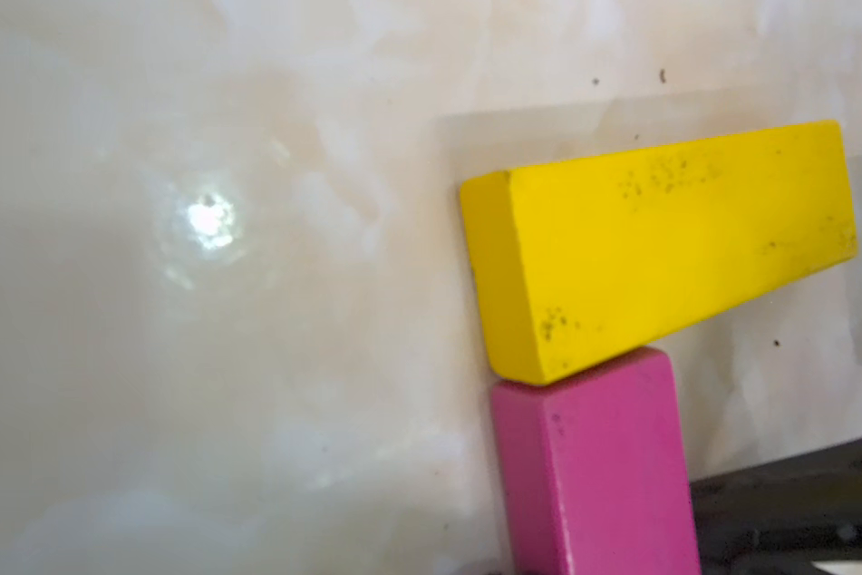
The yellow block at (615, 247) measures 3 centimeters across.
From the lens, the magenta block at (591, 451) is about 9 centimeters away.
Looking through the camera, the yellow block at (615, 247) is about 9 centimeters away.
